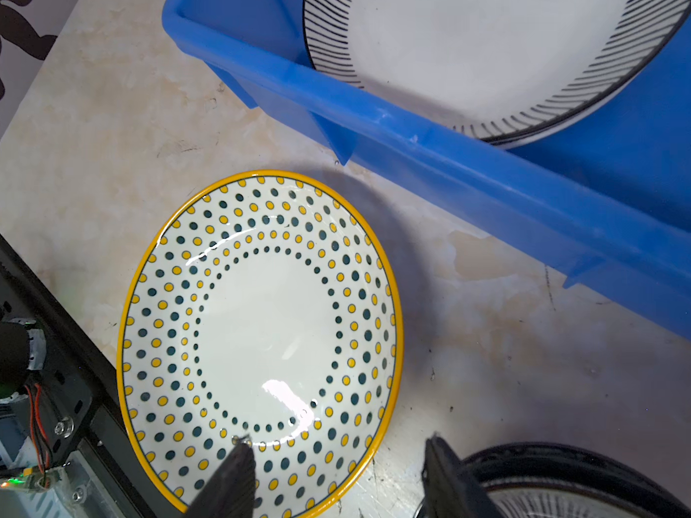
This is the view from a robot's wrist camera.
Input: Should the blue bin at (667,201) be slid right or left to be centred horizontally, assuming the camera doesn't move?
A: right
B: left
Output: B
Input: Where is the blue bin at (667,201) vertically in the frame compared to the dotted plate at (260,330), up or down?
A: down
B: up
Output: B
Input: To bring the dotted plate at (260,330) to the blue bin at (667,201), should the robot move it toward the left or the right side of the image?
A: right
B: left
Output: A
